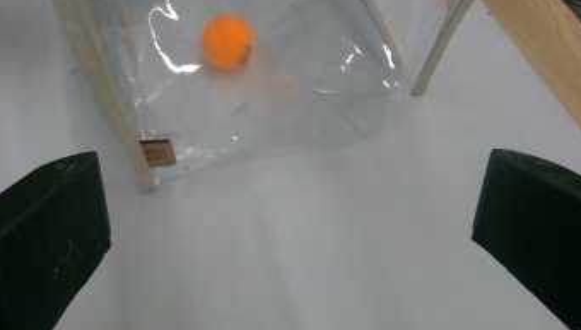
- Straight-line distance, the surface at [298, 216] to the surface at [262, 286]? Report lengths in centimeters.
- The segment joining the surface at [298, 216] and the surface at [262, 286] has a length of 5.3 cm.
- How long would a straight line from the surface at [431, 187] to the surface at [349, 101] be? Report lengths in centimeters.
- The direct distance between the surface at [431, 187] and the surface at [349, 101] works out to 8.9 cm.
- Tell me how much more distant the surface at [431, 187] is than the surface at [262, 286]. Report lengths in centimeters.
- How much farther the surface at [431, 187] is than the surface at [262, 286] from the camera: 3.8 cm.
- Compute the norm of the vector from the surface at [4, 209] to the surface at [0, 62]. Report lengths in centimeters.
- As the crow flies, the surface at [4, 209] to the surface at [0, 62] is 31.2 cm.
